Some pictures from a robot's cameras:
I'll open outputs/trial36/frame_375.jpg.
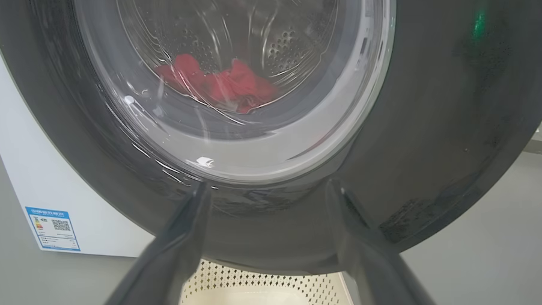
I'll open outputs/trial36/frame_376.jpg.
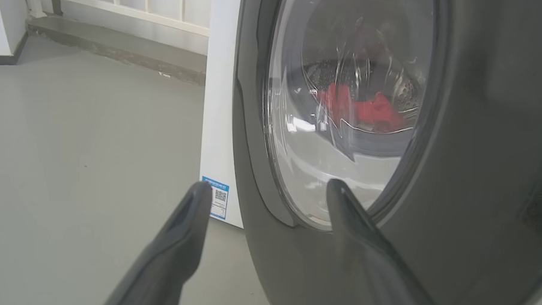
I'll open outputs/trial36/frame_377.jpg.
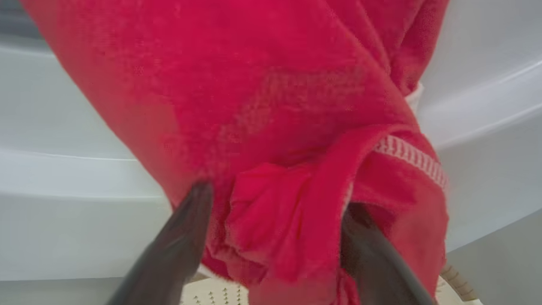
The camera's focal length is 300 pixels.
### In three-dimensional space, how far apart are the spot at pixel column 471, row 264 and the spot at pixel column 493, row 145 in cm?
roughly 37 centimetres

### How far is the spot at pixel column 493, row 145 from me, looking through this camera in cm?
It's 14 centimetres away.

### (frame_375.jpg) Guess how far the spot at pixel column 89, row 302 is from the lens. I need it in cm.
50 centimetres or so.

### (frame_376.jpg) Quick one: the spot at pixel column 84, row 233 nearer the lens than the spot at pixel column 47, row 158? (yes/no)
yes

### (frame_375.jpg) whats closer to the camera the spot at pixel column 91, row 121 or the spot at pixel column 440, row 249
The spot at pixel column 91, row 121 is the nearer one.

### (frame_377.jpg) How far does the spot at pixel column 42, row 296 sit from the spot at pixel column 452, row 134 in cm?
I get 42 centimetres.

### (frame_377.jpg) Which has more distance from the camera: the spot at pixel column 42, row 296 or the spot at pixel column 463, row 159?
That's the spot at pixel column 42, row 296.

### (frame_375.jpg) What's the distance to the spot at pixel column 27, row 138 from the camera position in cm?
About 39 centimetres from the camera.

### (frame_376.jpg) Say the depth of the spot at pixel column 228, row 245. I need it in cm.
70 centimetres, roughly.

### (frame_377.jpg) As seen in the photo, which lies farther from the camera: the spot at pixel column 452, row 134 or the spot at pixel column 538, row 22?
The spot at pixel column 452, row 134 is the farther one.

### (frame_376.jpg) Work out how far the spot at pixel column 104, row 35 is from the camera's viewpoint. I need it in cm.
Maybe 124 centimetres.

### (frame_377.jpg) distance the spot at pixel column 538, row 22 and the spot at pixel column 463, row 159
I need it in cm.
Just about 7 centimetres.

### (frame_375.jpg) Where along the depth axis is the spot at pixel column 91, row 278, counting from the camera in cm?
Maybe 53 centimetres.

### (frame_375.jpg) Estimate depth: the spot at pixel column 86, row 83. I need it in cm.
34 centimetres or so.

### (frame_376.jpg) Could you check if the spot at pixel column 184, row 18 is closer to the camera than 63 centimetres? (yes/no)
no

